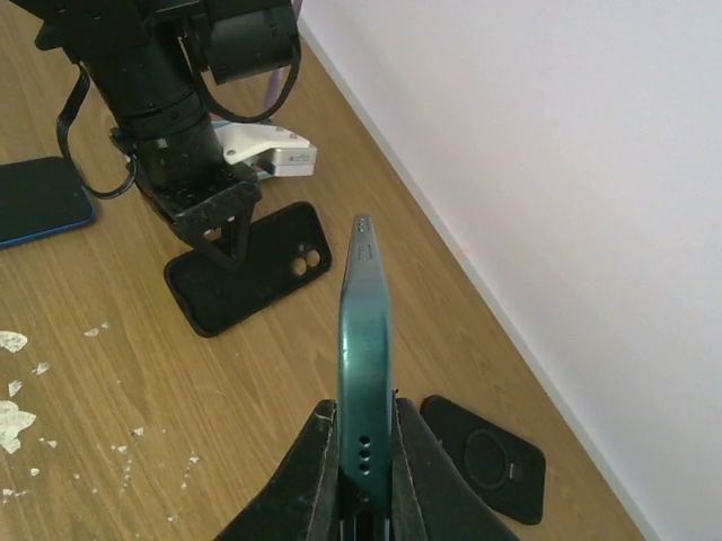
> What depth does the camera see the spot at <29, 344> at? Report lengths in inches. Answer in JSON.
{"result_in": 12.4}
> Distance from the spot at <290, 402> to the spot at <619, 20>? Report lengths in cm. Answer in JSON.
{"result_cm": 41.8}
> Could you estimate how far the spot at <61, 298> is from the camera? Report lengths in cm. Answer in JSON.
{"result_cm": 33.8}
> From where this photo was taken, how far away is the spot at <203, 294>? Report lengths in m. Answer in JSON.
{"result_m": 0.377}
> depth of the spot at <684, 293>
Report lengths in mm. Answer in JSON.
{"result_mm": 391}
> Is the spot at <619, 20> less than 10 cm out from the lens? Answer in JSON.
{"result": false}
